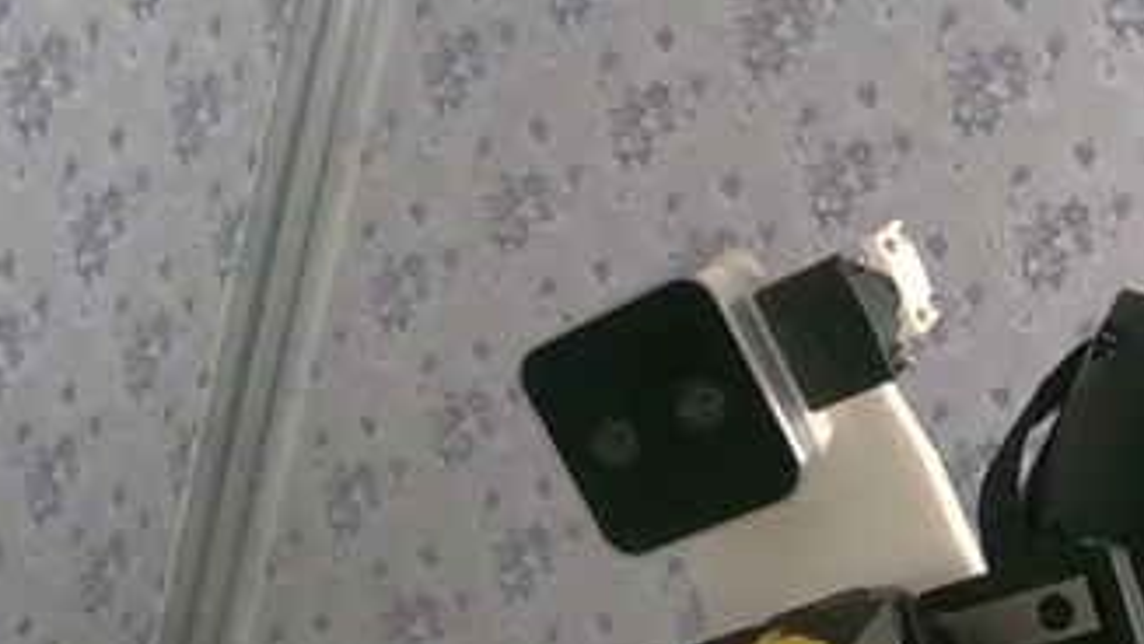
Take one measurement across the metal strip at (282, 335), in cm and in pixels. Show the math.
Actual size ≈ 5.4 cm
Edge pixels: (225, 322), (317, 343)
Apparent size = √((317 - 225)² + (343 - 322)²) = 94 px
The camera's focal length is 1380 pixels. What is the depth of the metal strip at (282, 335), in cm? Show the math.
Depth = focal length × actual size / apparent size = 1380 × 5.4 / 94 = 79.3 cm
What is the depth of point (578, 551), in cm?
80.2
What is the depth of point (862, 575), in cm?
23.8
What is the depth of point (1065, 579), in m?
0.218
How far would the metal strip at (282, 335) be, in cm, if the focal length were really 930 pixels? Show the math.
Depth = focal length × actual size / apparent size = 930 × 5.4 / 94 = 53.4 cm
